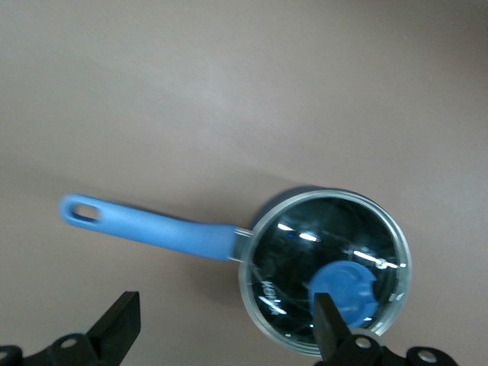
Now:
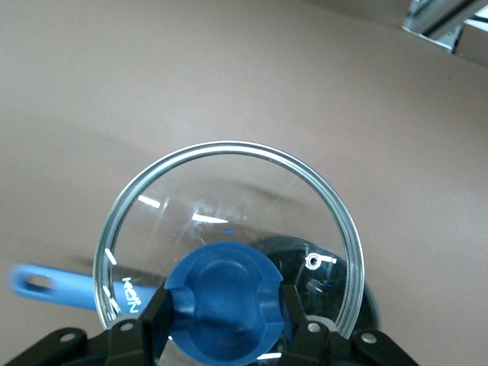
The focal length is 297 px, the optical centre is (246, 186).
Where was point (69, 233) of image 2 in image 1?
[104, 176]
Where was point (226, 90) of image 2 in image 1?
[259, 35]
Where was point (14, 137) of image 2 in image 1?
[47, 79]
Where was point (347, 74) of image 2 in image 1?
[382, 21]
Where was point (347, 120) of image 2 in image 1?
[379, 68]
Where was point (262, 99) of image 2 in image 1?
[296, 45]
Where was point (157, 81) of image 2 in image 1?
[190, 24]
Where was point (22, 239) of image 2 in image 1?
[58, 180]
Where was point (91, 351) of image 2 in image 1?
on the gripper
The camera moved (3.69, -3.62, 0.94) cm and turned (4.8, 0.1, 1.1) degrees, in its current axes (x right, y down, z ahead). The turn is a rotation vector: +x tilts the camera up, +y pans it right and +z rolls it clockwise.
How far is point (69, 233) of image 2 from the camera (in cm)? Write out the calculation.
In image 1: (104, 176)
Lens distortion: small
Without the rotation = (104, 176) rotated by (-4.8, -0.1, -1.1) degrees = (103, 204)
Parallax in x = 103 - 69 = 34 px
Pixels from centre = 103 - 246 = -143 px
Depth = (focal length × move right - pixels from centre × move ahead) / parallax = (297 × 3.69 - (-143) × 0.94) / 34 = (1095.93 - (-134.42)) / 34 = 1230.35 / 34 = 36.2 cm
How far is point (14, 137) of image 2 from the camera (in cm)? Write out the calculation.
In image 1: (47, 79)
Lens distortion: small
Without the rotation = (47, 79) rotated by (-4.8, -0.1, -1.1) degrees = (50, 110)
Parallax in x = 50 - 14 = 36 px
Pixels from centre = 50 - 246 = -196 px
Depth = (focal length × move right - pixels from centre × move ahead) / parallax = (297 × 3.69 - (-196) × 0.94) / 36 = (1095.93 - (-184.24)) / 36 = 1280.17 / 36 = 35.6 cm
